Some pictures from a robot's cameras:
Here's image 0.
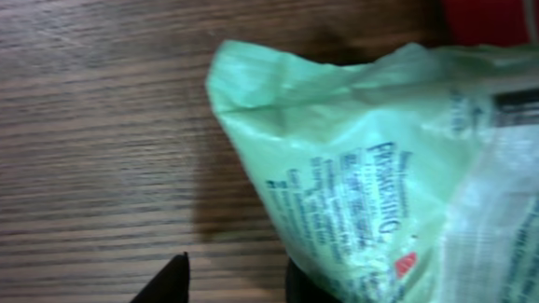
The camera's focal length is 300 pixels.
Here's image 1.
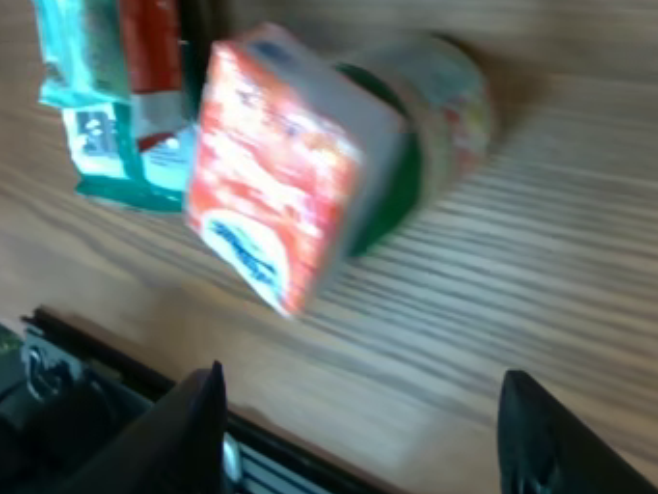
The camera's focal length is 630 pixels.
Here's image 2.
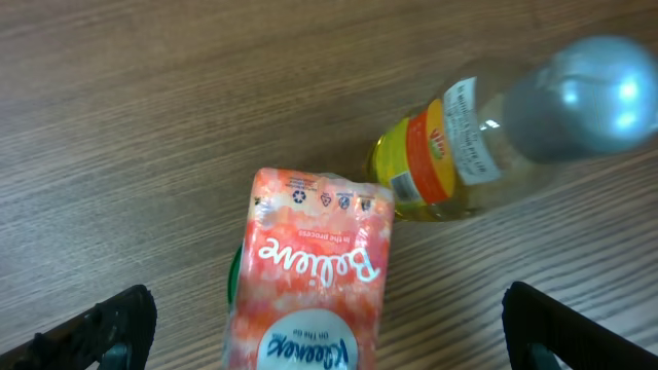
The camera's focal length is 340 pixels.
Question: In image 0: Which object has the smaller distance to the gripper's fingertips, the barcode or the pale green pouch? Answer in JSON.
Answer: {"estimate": "pale green pouch"}

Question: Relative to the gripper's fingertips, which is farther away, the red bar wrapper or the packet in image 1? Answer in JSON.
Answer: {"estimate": "red bar wrapper"}

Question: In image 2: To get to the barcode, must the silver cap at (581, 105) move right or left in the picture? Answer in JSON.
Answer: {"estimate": "left"}

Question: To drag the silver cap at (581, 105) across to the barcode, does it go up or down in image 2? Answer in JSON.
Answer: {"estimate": "down"}

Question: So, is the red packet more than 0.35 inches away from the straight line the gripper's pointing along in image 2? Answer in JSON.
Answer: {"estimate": true}

